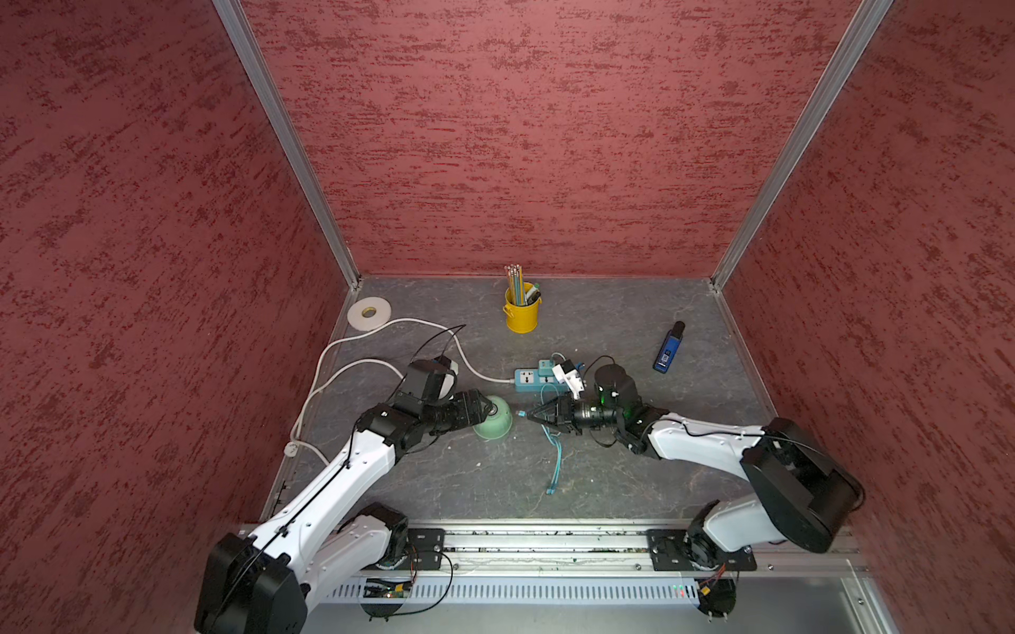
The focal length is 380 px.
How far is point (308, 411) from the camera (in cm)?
98.6
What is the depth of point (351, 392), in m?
0.978
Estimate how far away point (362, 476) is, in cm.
50.2
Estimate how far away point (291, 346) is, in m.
0.943
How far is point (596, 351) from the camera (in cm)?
106.4
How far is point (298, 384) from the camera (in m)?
0.976
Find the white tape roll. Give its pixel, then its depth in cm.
(363, 317), 112.5 cm
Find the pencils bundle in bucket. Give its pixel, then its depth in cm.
(516, 299), 104.2 cm
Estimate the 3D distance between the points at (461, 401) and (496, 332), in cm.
40.3
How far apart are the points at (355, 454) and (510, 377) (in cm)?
51.5
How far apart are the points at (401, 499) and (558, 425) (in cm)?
39.1
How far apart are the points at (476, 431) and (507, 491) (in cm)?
14.5
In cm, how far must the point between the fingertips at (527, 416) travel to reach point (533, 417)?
1.5
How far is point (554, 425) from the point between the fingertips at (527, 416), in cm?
7.1
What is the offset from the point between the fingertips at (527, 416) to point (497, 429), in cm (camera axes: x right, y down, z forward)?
-6.5, 3.4, 1.9
